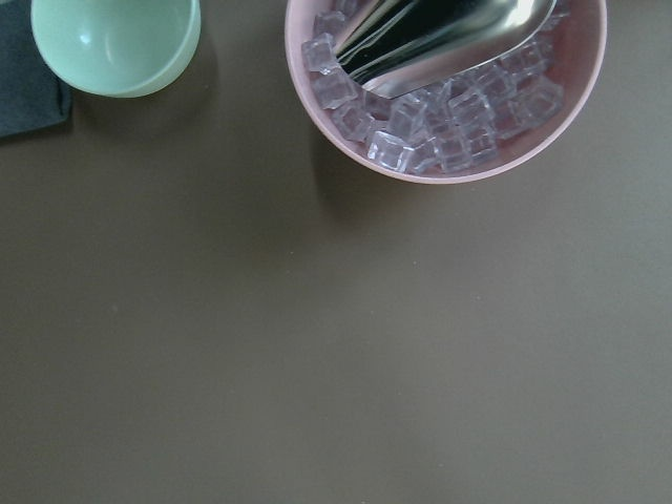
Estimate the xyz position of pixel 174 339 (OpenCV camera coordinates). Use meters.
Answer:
(-0.141, 0.077, 0.422)

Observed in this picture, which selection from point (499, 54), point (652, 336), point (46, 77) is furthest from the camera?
point (46, 77)

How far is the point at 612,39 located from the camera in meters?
0.388

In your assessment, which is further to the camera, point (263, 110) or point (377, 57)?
point (263, 110)

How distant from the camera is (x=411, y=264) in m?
0.401

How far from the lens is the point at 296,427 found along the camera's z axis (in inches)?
16.10

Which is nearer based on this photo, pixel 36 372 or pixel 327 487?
pixel 327 487

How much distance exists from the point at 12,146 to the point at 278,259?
0.269 meters

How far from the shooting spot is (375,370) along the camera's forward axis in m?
0.403

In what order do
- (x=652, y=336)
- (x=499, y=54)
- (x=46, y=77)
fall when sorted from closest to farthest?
(x=499, y=54) → (x=652, y=336) → (x=46, y=77)

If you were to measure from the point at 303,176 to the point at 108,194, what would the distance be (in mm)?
176

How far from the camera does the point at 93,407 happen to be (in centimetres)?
42.8

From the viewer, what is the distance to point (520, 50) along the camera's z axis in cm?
33.3

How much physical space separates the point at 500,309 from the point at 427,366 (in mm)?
75

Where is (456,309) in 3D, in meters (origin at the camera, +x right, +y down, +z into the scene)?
(0.097, 0.048, 0.397)

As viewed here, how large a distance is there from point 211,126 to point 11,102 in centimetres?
18.7

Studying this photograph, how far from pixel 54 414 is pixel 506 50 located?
471 mm

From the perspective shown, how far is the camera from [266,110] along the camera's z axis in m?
0.416

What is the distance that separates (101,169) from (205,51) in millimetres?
139

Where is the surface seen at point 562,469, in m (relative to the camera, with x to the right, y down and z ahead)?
(0.179, 0.175, 0.385)

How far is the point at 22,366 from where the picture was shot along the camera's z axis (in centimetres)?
43.6

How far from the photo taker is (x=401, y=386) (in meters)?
0.400

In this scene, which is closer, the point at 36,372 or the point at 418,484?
the point at 418,484
